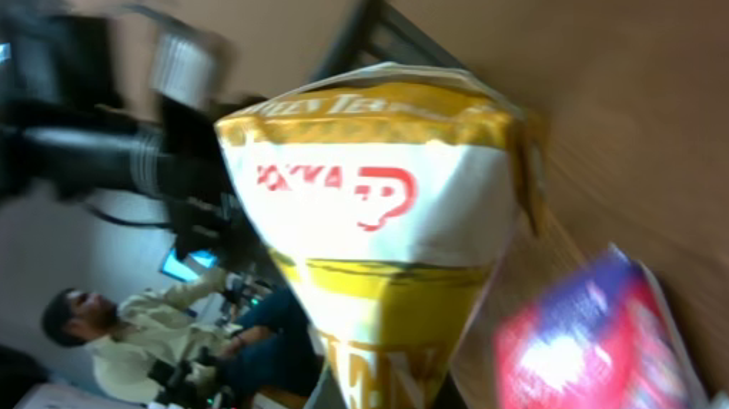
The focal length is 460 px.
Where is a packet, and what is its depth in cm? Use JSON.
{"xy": [601, 394], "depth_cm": 26.1}
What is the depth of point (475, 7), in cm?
96.1
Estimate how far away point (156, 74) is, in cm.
29.0
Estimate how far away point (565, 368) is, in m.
0.287
